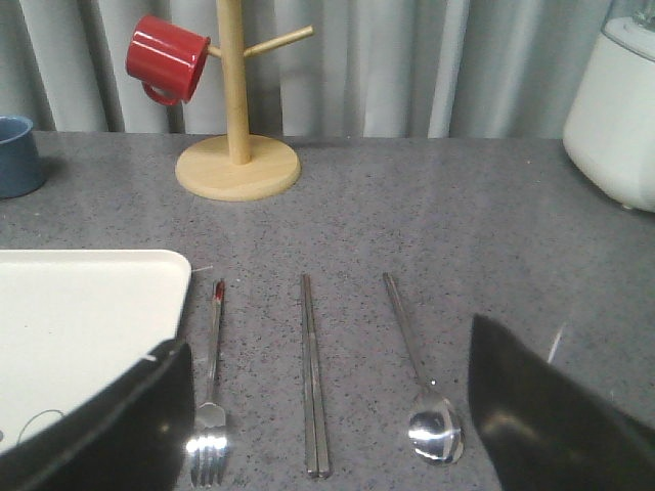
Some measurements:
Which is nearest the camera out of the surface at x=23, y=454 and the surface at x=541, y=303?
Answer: the surface at x=23, y=454
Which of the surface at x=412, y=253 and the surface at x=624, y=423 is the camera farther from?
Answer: the surface at x=412, y=253
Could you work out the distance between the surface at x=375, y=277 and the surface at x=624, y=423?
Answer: about 39.0 cm
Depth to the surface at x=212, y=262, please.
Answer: about 47.4 cm
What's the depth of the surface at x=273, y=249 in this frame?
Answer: about 49.3 cm
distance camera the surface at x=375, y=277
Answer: about 46.5 cm
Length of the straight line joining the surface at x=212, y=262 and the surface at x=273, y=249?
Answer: about 6.0 cm
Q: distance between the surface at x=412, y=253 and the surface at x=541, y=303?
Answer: about 12.3 cm
